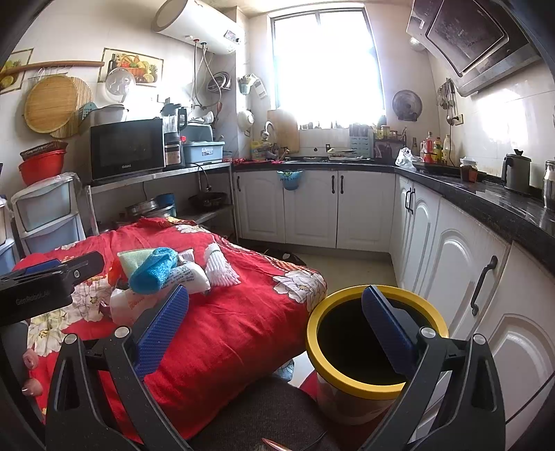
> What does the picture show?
A kitchen with white cabinets and a dark counter, a table with a red floral cloth on the left, a round yellow-rimmed bin in the middle, and black gripper parts at the edges.
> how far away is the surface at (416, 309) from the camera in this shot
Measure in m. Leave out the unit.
0.35
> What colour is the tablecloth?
The tablecloth is mostly red.
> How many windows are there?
One window.
